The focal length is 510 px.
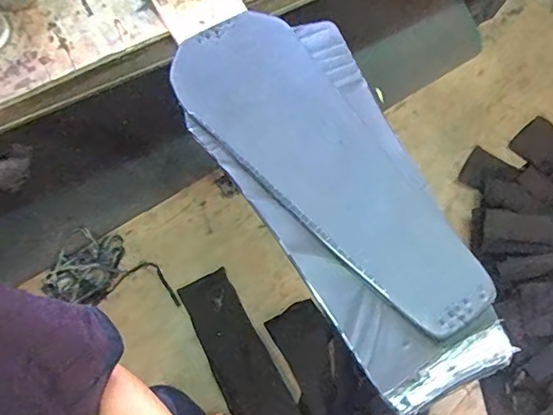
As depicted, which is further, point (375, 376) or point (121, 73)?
point (121, 73)

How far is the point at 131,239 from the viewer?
153.2 centimetres

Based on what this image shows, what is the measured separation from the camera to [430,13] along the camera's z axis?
5.341 feet

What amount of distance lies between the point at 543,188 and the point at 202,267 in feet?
3.62

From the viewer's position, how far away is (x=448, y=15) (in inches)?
64.58

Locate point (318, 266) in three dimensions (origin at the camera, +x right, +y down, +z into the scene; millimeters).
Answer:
(55, 78, 668)

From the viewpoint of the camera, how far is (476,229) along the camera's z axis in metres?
1.59

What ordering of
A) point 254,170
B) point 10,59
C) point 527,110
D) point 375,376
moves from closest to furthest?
point 375,376 → point 254,170 → point 10,59 → point 527,110

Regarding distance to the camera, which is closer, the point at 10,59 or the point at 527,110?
the point at 10,59

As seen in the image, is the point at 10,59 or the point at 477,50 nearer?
the point at 10,59

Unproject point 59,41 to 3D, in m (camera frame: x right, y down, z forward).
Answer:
(-0.340, -0.260, 0.797)

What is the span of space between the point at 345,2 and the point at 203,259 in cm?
87.9

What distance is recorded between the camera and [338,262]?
666 millimetres

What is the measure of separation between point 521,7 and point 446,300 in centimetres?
166.1

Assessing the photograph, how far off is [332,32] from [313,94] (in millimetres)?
118

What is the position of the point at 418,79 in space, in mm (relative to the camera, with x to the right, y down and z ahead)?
(495, -446, 1775)

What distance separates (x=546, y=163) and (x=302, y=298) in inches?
36.49

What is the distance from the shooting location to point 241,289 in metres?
1.51

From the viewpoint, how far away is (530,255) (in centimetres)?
150.3

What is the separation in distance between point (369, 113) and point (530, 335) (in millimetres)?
995

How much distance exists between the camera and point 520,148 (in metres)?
1.71

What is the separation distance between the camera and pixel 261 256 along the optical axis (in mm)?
1539

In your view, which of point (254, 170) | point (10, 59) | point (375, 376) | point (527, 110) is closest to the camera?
point (375, 376)
